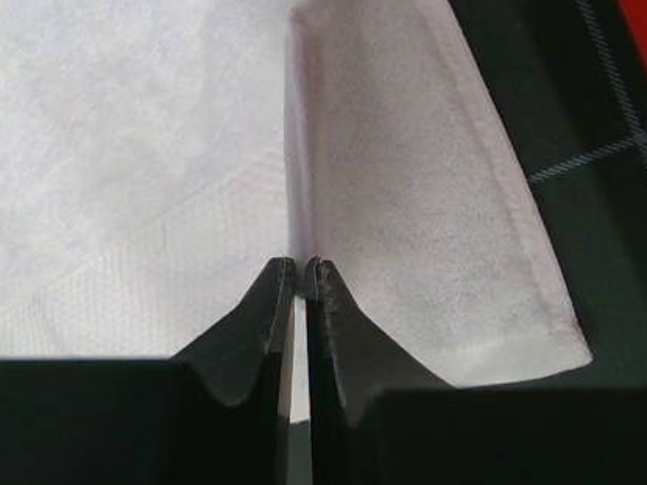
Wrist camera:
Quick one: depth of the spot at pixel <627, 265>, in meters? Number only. 0.202
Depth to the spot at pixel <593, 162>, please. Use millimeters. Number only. 195
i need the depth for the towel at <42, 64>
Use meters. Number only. 0.248
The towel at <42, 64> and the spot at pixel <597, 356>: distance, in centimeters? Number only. 24.4
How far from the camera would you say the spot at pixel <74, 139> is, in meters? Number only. 0.256
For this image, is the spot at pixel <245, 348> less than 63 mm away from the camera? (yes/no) no
